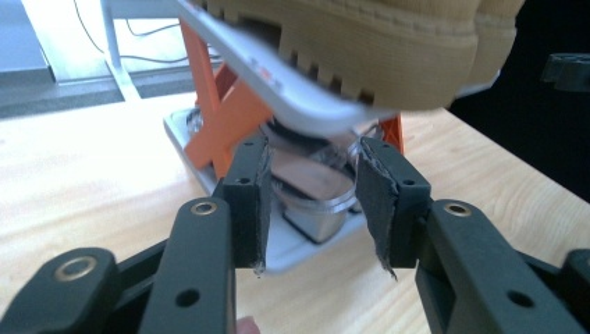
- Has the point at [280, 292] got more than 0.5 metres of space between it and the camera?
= Nope
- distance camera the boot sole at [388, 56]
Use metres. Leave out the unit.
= 0.145
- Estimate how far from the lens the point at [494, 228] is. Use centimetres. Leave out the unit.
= 6.7
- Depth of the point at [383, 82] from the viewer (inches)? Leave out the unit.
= 6.1
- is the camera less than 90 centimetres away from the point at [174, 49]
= Nope
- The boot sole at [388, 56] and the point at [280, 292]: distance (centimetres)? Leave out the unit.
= 20.6
